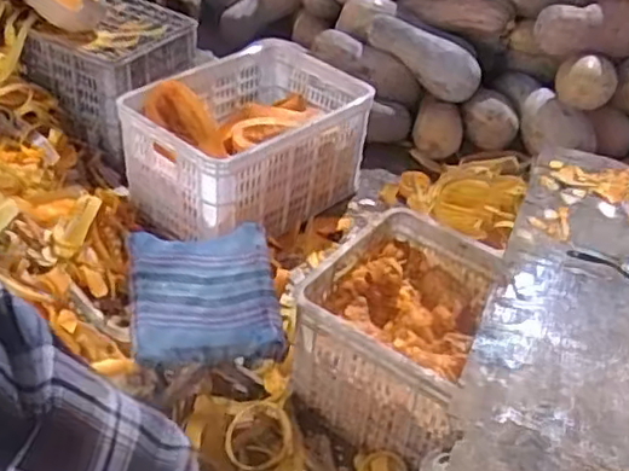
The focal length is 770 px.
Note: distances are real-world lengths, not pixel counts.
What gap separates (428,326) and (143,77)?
0.934 meters

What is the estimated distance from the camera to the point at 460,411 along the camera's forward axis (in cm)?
110.7

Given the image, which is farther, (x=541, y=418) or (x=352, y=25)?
(x=352, y=25)

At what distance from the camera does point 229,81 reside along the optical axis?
1.954 m

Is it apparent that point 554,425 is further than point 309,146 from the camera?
No

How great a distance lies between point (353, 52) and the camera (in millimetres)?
2126

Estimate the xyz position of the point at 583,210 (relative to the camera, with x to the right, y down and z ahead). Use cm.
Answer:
(53.4, -4.9, 151.8)

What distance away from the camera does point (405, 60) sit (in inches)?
83.90

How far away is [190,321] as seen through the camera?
1.246 metres

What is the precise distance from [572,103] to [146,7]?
3.760 ft

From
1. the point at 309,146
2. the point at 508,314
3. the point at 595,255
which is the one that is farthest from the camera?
the point at 309,146

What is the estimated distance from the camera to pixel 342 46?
2136 millimetres

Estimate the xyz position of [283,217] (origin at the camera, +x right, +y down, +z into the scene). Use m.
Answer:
(-0.073, -0.041, 1.807)

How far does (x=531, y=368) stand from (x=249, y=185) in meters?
0.740

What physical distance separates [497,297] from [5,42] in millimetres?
1370

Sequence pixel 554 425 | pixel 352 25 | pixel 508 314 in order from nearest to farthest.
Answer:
pixel 554 425 → pixel 508 314 → pixel 352 25

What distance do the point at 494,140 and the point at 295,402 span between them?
107.8 centimetres

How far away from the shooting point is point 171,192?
1.695 metres

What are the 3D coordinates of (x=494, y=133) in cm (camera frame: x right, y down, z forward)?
(50.4, -28.7, 214.8)

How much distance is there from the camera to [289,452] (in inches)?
52.62

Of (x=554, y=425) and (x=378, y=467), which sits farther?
(x=378, y=467)

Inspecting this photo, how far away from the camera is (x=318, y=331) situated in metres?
1.302

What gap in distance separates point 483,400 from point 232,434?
0.452 meters
